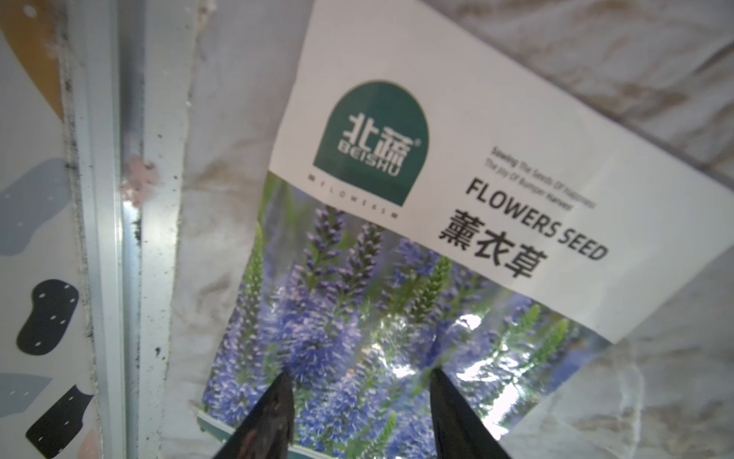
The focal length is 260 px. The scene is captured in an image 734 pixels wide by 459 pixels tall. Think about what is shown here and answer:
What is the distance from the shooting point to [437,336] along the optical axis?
84mm

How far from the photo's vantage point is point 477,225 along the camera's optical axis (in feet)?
0.224

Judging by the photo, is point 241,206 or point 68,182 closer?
point 241,206

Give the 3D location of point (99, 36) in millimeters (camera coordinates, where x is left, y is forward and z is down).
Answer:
(78, 77, -56)

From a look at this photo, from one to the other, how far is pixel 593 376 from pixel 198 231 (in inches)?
5.35

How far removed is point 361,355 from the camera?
0.090m

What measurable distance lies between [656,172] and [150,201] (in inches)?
5.66

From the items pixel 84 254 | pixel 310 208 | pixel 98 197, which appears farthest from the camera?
pixel 84 254

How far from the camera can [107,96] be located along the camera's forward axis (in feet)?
0.273

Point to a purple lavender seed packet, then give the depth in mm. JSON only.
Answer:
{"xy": [358, 303], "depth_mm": 81}

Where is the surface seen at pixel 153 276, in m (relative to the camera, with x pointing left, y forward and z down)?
(0.082, 0.101, 0.014)

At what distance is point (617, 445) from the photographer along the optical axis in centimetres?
9.6

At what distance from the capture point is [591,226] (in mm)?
66

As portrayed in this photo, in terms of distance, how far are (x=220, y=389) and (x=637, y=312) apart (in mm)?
145

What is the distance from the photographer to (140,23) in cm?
6.9

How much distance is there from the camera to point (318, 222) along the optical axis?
0.073 m

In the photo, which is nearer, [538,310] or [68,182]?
[538,310]

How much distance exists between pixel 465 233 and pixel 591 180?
0.101 ft
